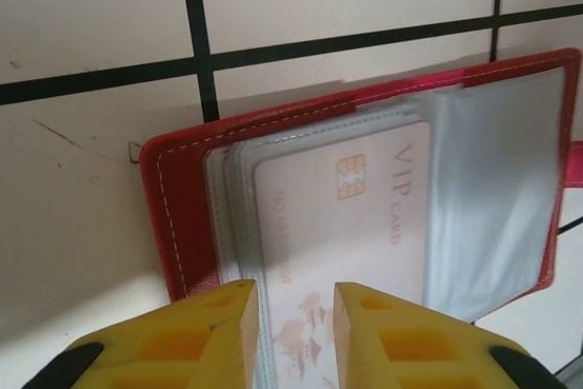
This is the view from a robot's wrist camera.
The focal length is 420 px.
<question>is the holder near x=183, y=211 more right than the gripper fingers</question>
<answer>no</answer>
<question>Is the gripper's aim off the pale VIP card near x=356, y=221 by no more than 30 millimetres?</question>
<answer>yes</answer>
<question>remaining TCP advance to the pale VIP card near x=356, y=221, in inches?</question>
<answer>0.7 inches</answer>
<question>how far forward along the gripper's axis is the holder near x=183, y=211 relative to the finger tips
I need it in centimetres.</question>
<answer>0.9 centimetres</answer>
